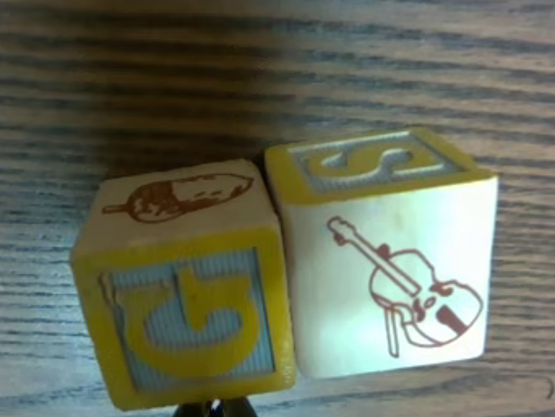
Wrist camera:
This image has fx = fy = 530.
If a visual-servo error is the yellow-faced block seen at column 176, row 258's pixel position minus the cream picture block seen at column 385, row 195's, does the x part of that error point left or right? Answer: left
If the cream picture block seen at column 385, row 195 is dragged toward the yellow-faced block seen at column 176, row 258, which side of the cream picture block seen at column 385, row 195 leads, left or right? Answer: left
